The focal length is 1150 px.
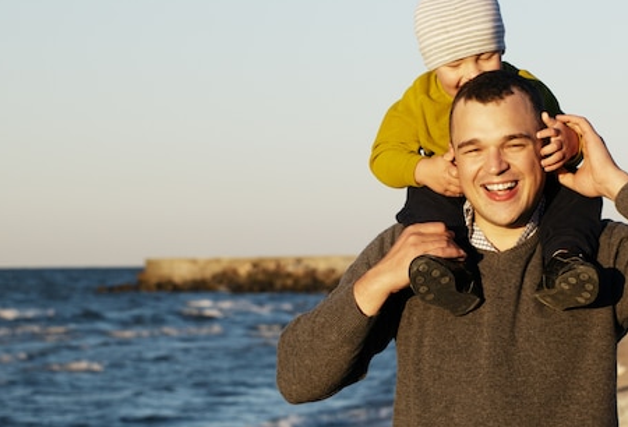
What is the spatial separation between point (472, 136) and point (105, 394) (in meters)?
18.9

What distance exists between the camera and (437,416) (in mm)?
2600

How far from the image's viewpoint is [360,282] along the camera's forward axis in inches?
105

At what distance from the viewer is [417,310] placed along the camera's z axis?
274 cm

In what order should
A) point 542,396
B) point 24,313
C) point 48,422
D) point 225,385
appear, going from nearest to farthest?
point 542,396, point 48,422, point 225,385, point 24,313

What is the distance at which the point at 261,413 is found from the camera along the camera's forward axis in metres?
17.2

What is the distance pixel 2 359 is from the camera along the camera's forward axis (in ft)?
93.8

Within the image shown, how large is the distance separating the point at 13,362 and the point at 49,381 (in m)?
4.74

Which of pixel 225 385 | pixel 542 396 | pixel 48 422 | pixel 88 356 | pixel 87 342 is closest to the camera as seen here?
pixel 542 396

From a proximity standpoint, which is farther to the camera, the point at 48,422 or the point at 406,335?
the point at 48,422

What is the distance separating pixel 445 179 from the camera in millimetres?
2839

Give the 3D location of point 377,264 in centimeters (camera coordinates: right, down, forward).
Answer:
(15, 12, 270)

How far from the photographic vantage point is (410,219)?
3013 millimetres

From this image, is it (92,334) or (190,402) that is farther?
(92,334)

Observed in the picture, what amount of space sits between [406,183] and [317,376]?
2.05 feet

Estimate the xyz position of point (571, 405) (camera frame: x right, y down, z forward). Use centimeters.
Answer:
(58, 43, 258)

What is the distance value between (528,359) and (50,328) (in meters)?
40.3

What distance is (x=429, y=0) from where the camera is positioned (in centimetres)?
313

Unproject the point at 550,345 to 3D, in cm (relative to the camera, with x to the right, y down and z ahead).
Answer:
(54, 30, 261)

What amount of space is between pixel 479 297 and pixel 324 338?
14.7 inches

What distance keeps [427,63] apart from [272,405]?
15.5m

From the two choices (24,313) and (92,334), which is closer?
(92,334)

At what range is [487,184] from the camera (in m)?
2.64
